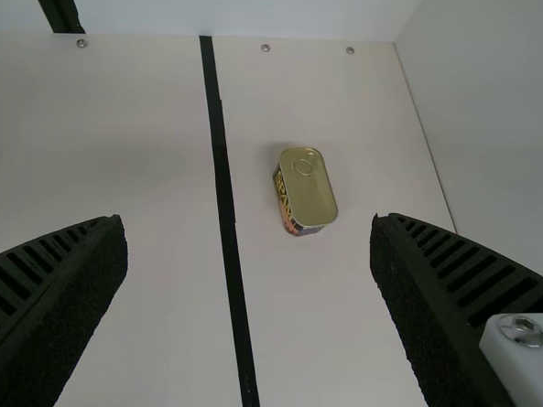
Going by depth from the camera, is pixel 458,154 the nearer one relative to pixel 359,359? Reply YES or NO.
NO.
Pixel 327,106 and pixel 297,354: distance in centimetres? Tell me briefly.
A string stretched from pixel 327,106 to pixel 297,354 would measure 33.9 cm.
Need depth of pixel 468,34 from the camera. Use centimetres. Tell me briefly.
Measured from the camera, pixel 468,34 is 45.0 cm away.
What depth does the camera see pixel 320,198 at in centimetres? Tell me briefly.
From the lens, pixel 320,198 is about 41.8 cm away.
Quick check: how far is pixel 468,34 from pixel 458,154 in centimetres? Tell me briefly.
The distance from pixel 468,34 to pixel 458,154 is 15.2 cm.
